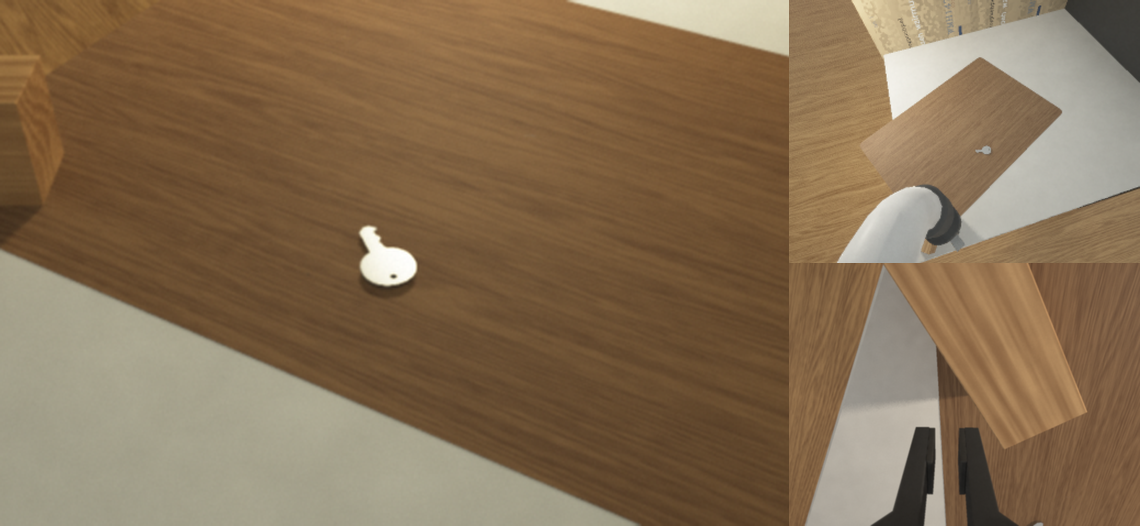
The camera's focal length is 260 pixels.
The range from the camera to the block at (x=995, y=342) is 11 centimeters.
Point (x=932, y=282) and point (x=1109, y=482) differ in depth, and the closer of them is point (x=932, y=282).
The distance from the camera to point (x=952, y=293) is 10 centimeters.
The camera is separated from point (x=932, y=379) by 19 centimeters.
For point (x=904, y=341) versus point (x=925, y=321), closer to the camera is point (x=925, y=321).
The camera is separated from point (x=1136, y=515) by 29 centimeters.
